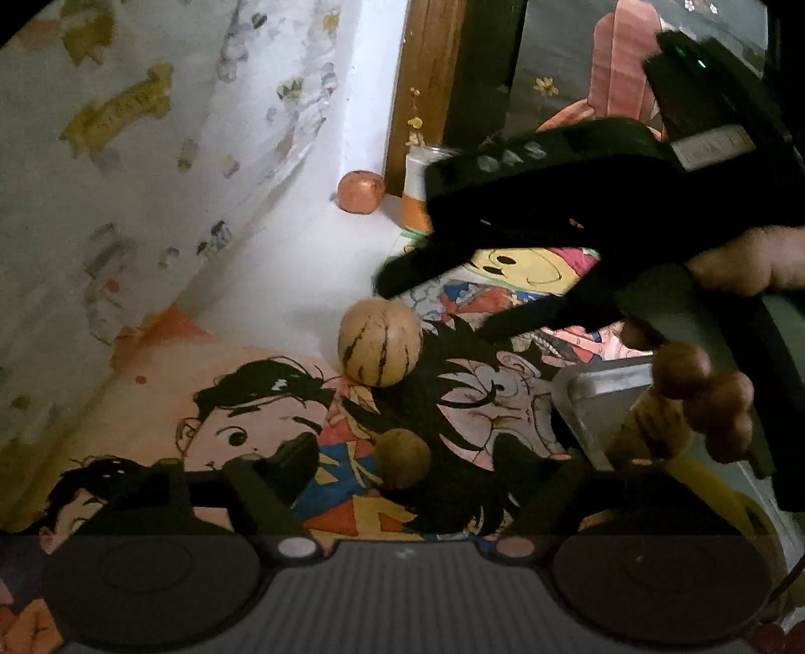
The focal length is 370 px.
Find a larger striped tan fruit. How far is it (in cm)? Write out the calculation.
Pixel: (381, 332)
Endpoints: (338, 337), (420, 347)
Apparent size = √((420 − 338)² + (347 − 337)²) = 83 px
Real size ≈ 4.8 cm
Depth = focal length × real size ÷ apparent size = 370 × 4.8 ÷ 83 = 21.4 cm
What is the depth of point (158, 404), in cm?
18.0
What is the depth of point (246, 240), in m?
0.323
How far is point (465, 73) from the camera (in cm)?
57.0
